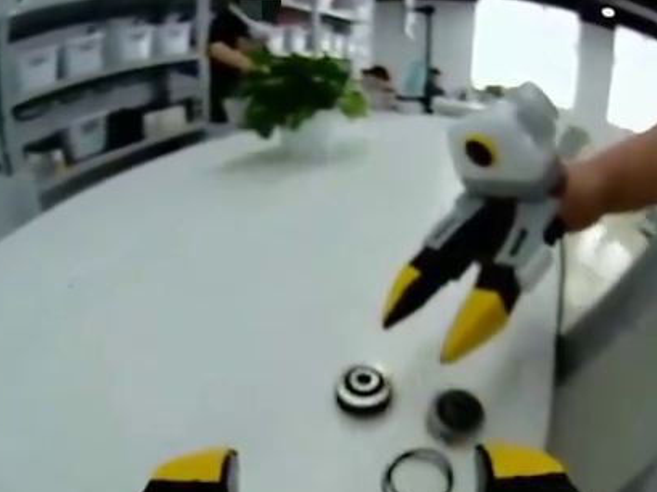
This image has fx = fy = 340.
- distance from camera to the point at [375, 272]: 0.392 m
- distance from camera to the point at [510, 77]: 3.941 m
- distance from camera to the point at [159, 479]: 0.073 m
- distance from camera to the point at [503, 340]: 0.284 m
- distance from camera to the point at [583, 61]: 3.279 m
- distance from camera to the point at [306, 187]: 0.666 m
- the point at [558, 55] camera distance: 3.444 m
- d(the point at [503, 340], the point at [558, 55]): 5.202 m
